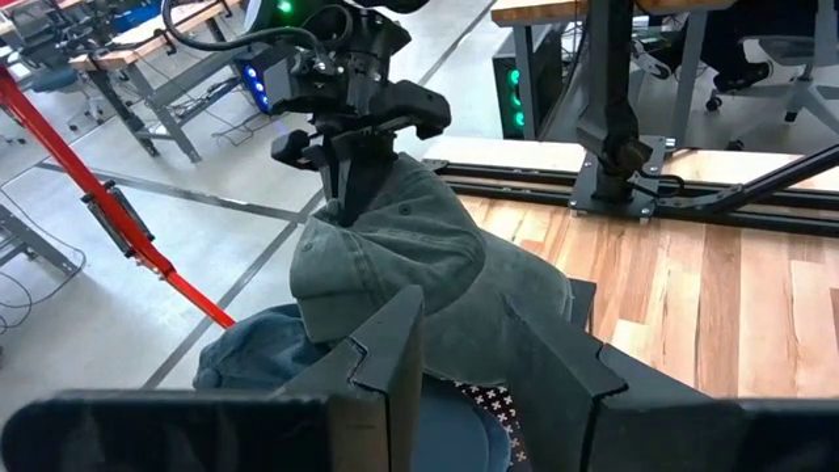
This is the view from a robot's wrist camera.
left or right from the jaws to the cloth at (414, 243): Left.
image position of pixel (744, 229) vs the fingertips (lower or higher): Higher.
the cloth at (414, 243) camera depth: 35 centimetres.
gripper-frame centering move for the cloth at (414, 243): Left by 2 centimetres, down by 7 centimetres.
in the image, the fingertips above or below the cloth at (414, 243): Below.
